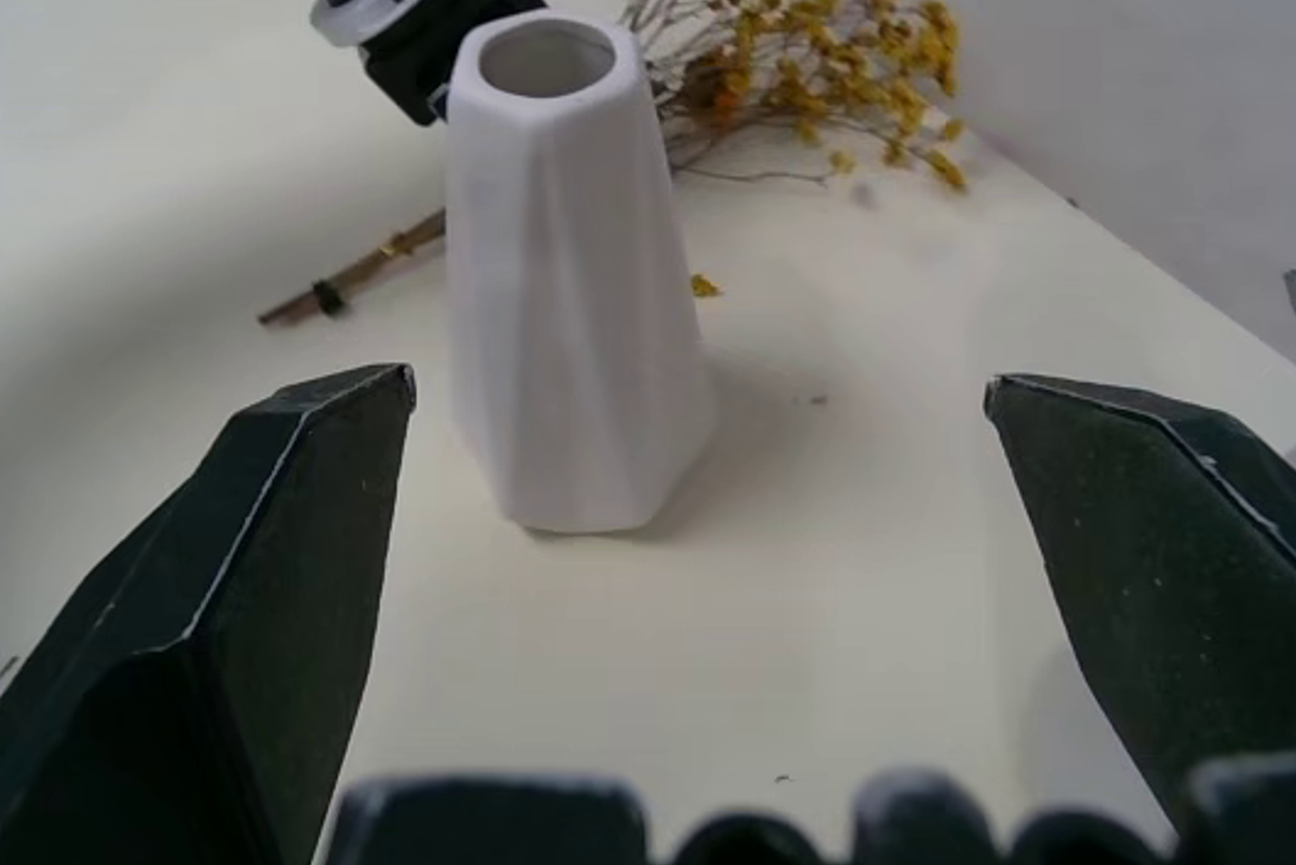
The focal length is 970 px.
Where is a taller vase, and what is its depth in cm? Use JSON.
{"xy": [579, 376], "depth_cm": 24.2}
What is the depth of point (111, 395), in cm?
33.3
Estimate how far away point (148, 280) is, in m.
0.369
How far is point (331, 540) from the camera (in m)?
0.078
